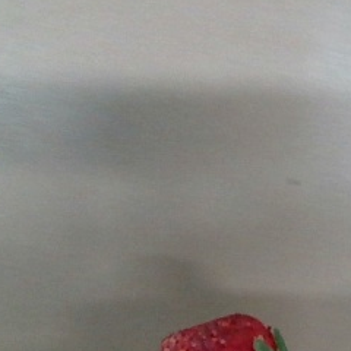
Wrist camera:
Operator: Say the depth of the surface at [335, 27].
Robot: 207mm.
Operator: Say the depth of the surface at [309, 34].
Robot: 209mm.
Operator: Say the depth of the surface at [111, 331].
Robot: 244mm.
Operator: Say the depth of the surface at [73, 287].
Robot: 246mm.
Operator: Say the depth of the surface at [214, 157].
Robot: 224mm.
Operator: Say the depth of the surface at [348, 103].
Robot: 209mm.
